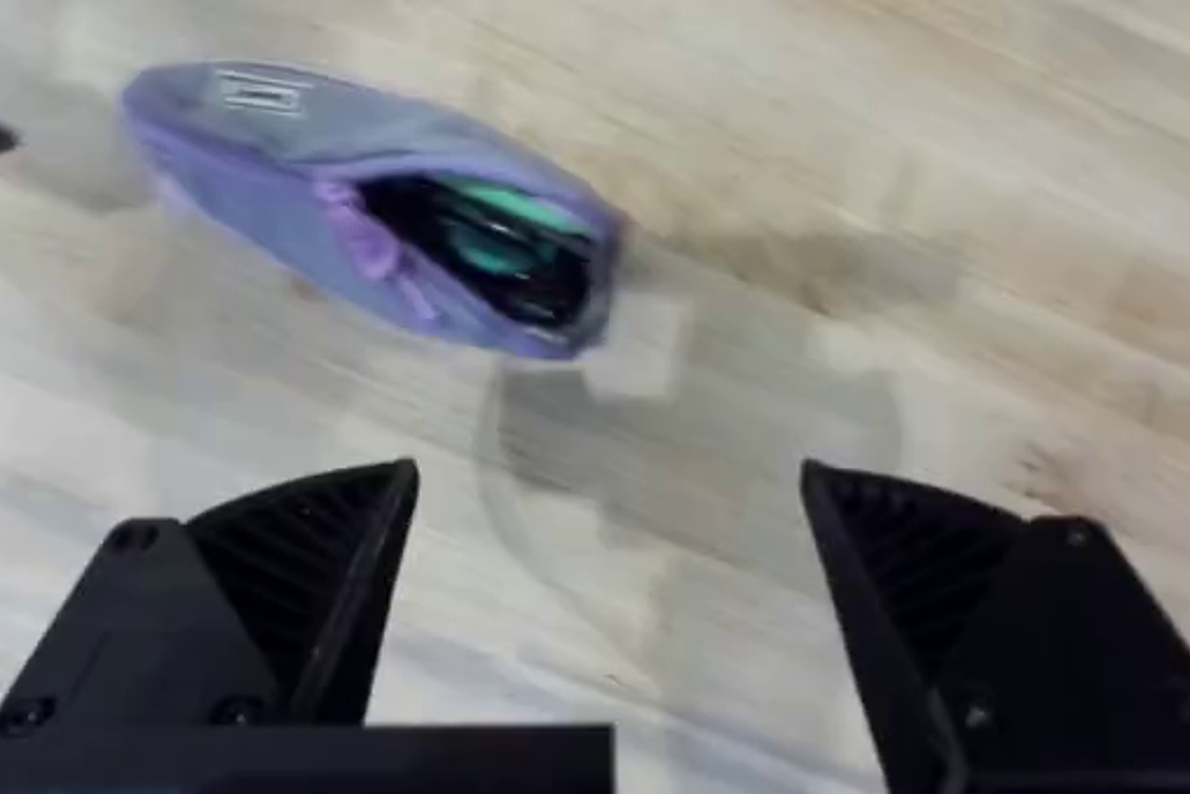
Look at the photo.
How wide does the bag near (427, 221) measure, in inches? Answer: ~3.5 in
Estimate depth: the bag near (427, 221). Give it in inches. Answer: ~14.9 in
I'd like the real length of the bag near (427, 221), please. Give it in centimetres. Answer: ~22.9 cm
